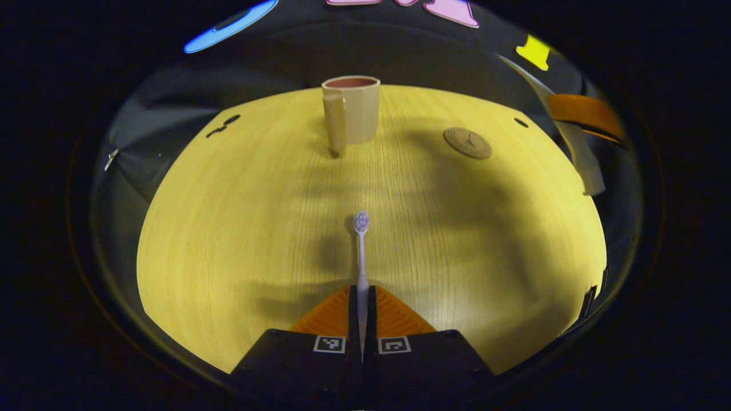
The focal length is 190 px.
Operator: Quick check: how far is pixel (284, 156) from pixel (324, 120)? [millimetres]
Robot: About 117 millimetres, straight-line.
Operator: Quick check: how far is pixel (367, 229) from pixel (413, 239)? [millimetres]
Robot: About 47 millimetres, straight-line.
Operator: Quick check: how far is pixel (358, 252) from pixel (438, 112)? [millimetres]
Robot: About 367 millimetres, straight-line.
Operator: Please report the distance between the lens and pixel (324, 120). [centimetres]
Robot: About 29.4 centimetres from the camera.
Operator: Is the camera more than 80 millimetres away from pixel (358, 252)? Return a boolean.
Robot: true
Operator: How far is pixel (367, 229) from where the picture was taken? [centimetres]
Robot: It's roughly 17.3 centimetres from the lens.
